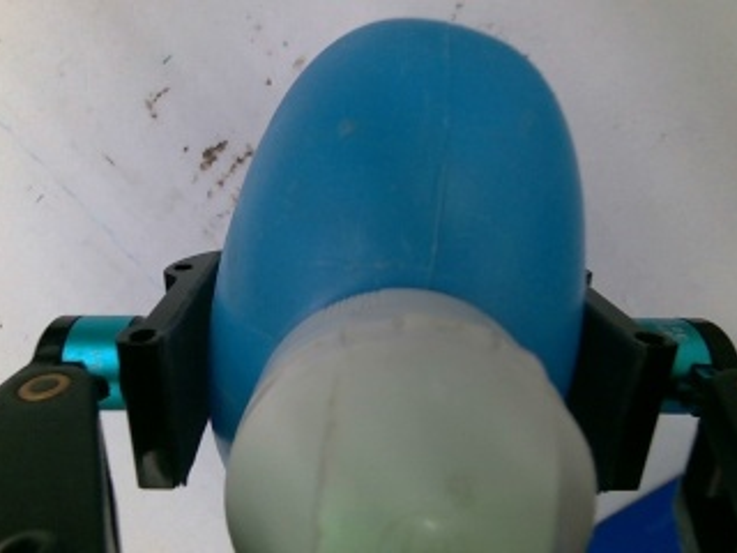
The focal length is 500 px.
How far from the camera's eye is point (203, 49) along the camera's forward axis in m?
0.203

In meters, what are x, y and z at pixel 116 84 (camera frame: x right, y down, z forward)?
(-0.108, -0.083, 0.205)

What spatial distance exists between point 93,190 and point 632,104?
0.237m

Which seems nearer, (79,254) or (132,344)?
(132,344)

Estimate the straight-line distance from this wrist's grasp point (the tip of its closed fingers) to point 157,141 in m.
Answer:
0.150

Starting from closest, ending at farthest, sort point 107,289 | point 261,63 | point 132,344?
point 132,344
point 261,63
point 107,289

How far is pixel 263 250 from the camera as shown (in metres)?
0.080

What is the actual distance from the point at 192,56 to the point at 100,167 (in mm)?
64

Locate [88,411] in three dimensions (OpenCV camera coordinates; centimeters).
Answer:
(-3.6, 1.7, 6.1)

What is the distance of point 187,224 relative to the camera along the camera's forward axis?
0.725ft

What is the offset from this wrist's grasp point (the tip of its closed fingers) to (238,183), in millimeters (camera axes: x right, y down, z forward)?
(-58, -49, 103)

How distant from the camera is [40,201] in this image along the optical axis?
216mm

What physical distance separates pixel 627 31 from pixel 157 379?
0.226 metres

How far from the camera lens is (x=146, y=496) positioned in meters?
0.259

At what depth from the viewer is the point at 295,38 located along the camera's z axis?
204mm

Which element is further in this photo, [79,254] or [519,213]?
[79,254]

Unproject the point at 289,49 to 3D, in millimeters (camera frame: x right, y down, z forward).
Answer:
(-33, -94, 204)

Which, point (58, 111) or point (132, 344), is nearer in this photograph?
point (132, 344)

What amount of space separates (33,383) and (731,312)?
10.95 inches

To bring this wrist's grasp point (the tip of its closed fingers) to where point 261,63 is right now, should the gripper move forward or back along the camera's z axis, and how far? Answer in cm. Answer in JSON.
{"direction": "forward", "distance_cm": 9.1}

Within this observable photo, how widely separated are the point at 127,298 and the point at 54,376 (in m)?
0.176

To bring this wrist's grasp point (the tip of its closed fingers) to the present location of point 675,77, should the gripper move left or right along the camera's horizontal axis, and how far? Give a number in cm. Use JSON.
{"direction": "right", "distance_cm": 12.7}

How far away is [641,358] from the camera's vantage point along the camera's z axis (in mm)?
81

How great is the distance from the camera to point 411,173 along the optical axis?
0.080 meters

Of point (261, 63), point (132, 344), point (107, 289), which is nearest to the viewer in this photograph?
point (132, 344)

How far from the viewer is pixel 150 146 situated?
0.695ft

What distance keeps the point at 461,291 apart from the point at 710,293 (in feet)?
0.712
